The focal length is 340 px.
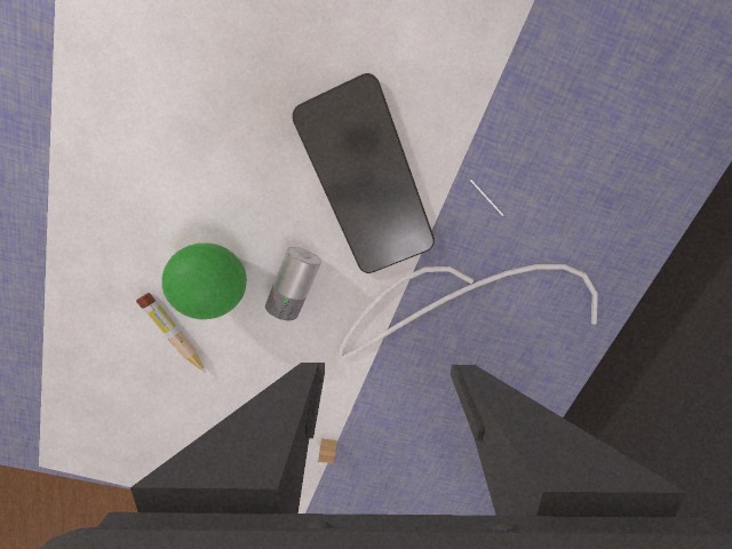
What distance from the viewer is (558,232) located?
318 mm

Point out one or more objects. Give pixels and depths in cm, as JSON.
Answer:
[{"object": "ball", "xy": [204, 280], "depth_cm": 26.5}, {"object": "cube", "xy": [327, 451], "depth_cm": 39.0}, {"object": "battery", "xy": [292, 284], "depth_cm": 29.8}, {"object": "phone", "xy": [365, 173], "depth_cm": 28.9}, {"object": "marker", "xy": [169, 329], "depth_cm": 33.6}]

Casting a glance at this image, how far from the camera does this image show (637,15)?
258mm

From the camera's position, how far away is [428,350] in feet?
1.19

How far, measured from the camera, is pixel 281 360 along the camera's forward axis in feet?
1.20

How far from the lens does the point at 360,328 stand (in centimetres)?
35.3

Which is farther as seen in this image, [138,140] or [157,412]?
[157,412]

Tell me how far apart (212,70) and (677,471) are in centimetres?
59.0

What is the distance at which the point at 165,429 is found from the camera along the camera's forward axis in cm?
39.8

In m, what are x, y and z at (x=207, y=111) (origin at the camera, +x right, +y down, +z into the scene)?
(-0.130, -0.134, 0.278)

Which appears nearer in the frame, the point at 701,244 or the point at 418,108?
the point at 418,108

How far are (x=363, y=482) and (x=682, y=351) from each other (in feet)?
1.34

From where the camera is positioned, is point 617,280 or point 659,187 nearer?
point 659,187

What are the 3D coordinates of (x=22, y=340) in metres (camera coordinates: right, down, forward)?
(-0.359, 0.069, 0.353)

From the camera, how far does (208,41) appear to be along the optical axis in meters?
0.26

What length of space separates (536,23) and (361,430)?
1.399 ft

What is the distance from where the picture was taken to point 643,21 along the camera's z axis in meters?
0.26

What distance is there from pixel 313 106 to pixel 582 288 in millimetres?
306
